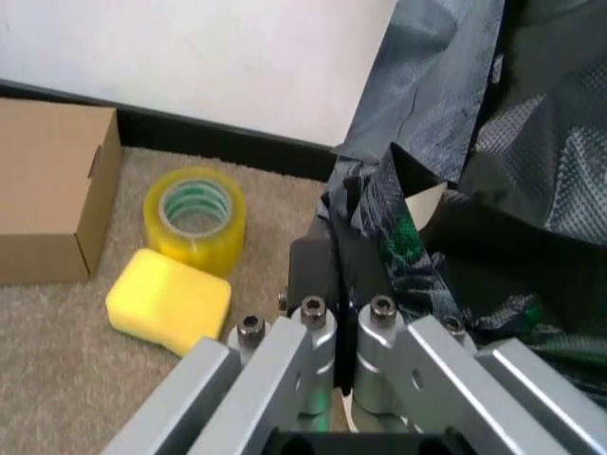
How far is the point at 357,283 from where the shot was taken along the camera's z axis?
0.102 m

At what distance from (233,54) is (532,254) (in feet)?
1.338

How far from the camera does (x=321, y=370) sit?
88 millimetres

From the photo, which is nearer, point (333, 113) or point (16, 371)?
point (16, 371)

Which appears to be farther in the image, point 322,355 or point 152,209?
point 152,209

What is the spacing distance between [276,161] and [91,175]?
10.03 inches

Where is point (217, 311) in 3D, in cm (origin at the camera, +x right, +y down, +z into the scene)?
(-9.0, 6.5, 32.2)

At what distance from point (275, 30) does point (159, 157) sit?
9.05 inches

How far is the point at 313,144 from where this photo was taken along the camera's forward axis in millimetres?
494

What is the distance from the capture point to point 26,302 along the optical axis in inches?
12.11

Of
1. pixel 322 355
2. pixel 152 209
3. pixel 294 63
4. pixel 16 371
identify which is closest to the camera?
pixel 322 355

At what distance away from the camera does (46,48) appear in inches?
16.09

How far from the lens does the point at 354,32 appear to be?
1.345 feet

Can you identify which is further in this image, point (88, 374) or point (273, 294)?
point (273, 294)

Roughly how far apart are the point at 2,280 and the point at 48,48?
9.79 inches

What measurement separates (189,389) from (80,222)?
320 mm

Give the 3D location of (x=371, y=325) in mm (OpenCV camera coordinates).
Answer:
(20, 21, 88)

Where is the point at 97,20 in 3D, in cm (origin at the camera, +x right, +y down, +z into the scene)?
(-26.8, -20.5, 39.3)

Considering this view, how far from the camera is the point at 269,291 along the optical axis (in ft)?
1.260

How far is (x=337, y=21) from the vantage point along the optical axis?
1.320 feet

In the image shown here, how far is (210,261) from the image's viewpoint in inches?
14.04

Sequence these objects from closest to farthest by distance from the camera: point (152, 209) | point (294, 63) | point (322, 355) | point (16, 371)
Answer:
point (322, 355) < point (16, 371) < point (152, 209) < point (294, 63)

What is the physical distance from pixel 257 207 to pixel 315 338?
1.258 ft
